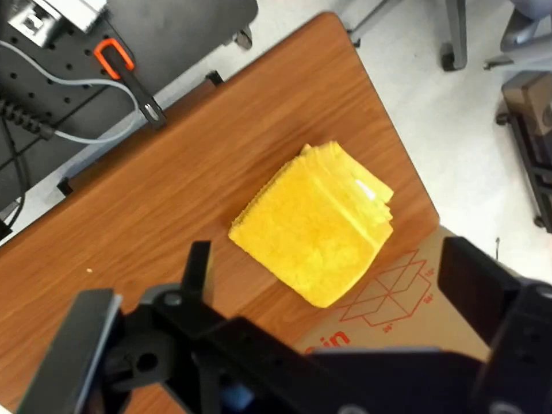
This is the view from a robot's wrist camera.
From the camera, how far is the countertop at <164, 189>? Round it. That's 0.49 m.
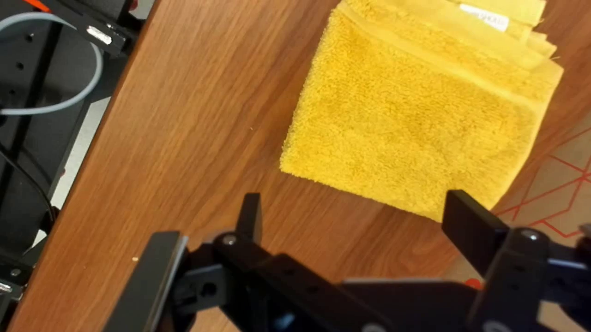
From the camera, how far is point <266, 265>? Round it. That's 0.09 m.
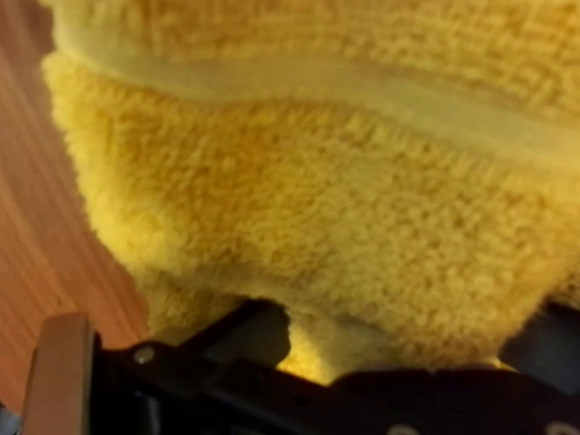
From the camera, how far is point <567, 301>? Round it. That's 0.11 m.
